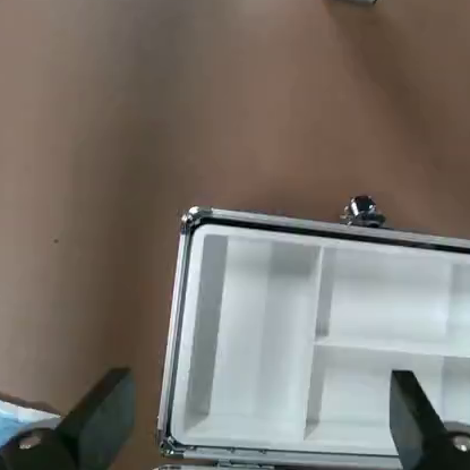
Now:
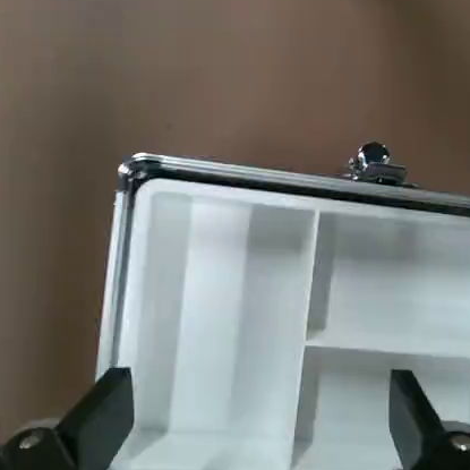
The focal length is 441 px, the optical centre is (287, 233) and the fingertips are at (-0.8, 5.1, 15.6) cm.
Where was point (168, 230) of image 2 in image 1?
[212, 261]
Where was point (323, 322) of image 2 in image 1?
[327, 328]
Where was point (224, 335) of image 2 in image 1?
[253, 339]
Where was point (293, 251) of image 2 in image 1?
[304, 276]
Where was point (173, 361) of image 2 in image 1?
[214, 360]
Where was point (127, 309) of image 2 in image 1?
[185, 321]
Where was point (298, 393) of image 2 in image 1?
[309, 381]
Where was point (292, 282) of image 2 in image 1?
[303, 298]
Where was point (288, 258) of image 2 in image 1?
[299, 281]
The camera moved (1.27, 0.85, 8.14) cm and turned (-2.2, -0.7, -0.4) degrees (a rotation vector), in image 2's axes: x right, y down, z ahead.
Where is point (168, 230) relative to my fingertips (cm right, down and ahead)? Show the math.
In image 1: (212, 261)
Lens distortion: small
With the camera's turn undone = (212, 261) rotated by (2.2, 0.7, 0.4) degrees = (218, 243)
Parallax in x = 218 - 168 = 50 px
Pixels from centre = 218 - 287 = -69 px
Depth = (focal length * move right - pixels from centre * move ahead) / parallax = (441 * 1.27 - (-69) * 8.14) / 50 = (560.07 - (-561.66)) / 50 = 1121.73 / 50 = 22.4 cm
Right of the camera = (x - centre x) * depth / focal length = (168 - 287) * 22.4 / 441 = -6.0 cm
Down from the camera = (y - centre y) * depth / focal length = (230 - 233) * 22.4 / 441 = -0.2 cm
From the fingertips = (right, down, depth) - fingertips = (-6.0, -0.2, 22.4) - (-0.8, 5.1, 15.6) = (-5.2, -5.3, 6.8) cm
Between the fingers? no
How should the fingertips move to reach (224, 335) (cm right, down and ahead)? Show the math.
In image 1: (253, 339)
Lens distortion: small
With the camera's turn undone = (253, 339) rotated by (2.2, 0.7, 0.4) degrees = (258, 321)
Parallax in x = 258 - 224 = 34 px
Pixels from centre = 258 - 287 = -29 px
Depth = (focal length * move right - pixels from centre * move ahead) / parallax = (441 * 1.27 - (-29) * 8.14) / 34 = (560.07 - (-236.06)) / 34 = 796.13 / 34 = 23.4 cm
Right of the camera = (x - centre x) * depth / focal length = (224 - 287) * 23.4 / 441 = -3.3 cm
Down from the camera = (y - centre y) * depth / focal length = (335 - 233) * 23.4 / 441 = 5.4 cm
From the fingertips = (right, down, depth) - fingertips = (-3.3, 5.4, 23.4) - (-0.8, 5.1, 15.6) = (-2.5, 0.3, 7.8) cm
Between the fingers? no
